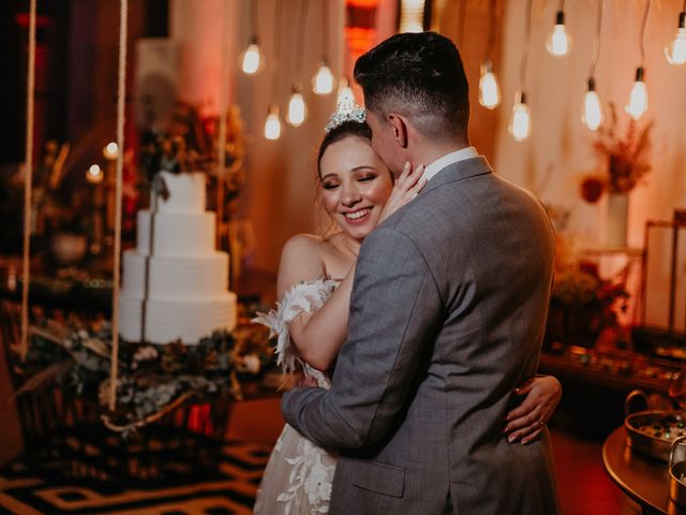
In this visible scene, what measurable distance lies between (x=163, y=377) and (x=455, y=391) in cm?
232

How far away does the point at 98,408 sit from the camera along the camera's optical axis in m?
3.76

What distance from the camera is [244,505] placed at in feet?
13.3

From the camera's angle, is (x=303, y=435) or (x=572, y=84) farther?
(x=572, y=84)

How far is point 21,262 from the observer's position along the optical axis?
7.24 meters

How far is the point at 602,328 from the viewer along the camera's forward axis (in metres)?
5.68

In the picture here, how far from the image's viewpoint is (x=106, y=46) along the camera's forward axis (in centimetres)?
1036

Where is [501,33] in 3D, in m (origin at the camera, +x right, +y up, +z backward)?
(1.16, 1.64, -6.90)

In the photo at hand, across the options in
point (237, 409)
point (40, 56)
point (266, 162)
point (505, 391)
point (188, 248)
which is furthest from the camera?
point (40, 56)

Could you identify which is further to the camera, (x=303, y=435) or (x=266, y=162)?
(x=266, y=162)

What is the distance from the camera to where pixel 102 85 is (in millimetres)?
10336

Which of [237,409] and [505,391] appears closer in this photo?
[505,391]

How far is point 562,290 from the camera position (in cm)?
553

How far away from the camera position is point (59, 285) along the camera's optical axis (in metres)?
6.00

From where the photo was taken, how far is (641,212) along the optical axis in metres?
6.16

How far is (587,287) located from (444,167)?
12.7 ft

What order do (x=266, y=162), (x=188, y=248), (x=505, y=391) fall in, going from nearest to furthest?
(x=505, y=391), (x=188, y=248), (x=266, y=162)

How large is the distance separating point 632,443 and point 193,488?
241 cm

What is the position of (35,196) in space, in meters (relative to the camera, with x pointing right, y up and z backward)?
(-2.32, 0.46, -7.11)

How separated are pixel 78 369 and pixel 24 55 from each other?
7.20 metres

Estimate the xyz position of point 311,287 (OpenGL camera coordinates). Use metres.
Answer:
(-0.08, -0.08, -2.41)

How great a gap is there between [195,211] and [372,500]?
283 centimetres

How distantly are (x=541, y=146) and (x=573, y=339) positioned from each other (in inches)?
65.3
